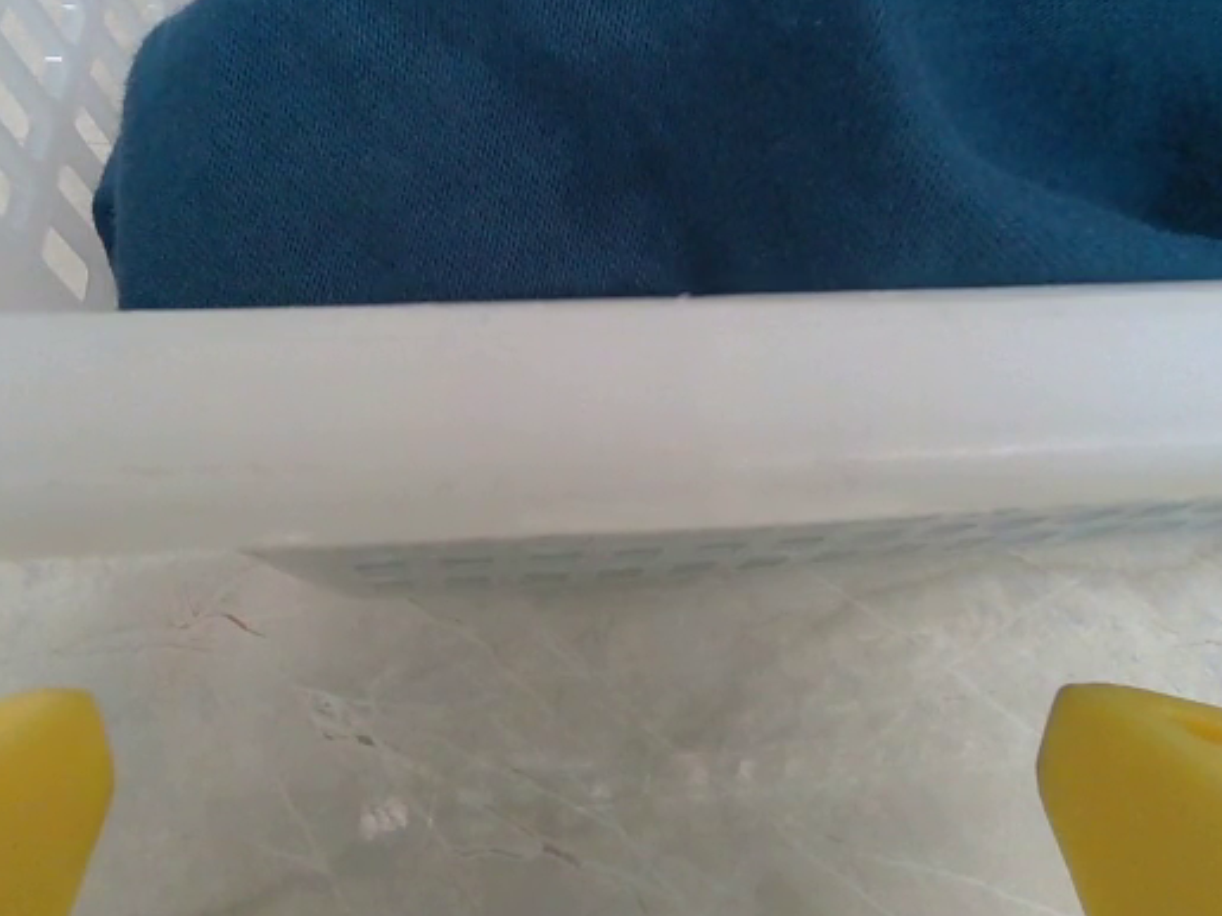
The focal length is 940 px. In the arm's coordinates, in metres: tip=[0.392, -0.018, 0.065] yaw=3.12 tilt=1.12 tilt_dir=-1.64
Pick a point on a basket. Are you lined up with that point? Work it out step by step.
Basket: pixel (575, 442)
Spot straight below the gripper: (541, 843)
Gap right in the picture ~ -0.004 m
Gap up in the picture ~ 0.011 m
Picture right, in the arm's axes = (cos(yaw), sin(yaw)) = (cos(3.12), sin(3.12)) = (-1.000, 0.022)
Picture up, in the arm's axes = (-sin(yaw), cos(yaw)) = (-0.022, -1.000)
Move = gap right * picture right + gap up * picture up = -0.004 * (-1.000, 0.022) + 0.011 * (-0.022, -1.000) = (0.004, -0.011) m
New position = tip + move = (0.392, -0.018) + (0.004, -0.011) = (0.396, -0.029) m
Distance to move = sqrt(0.004**2 + (-0.011)**2) = 0.012 m
Lined up (within 0.02 m)? 0.012 < 0.02, so yes
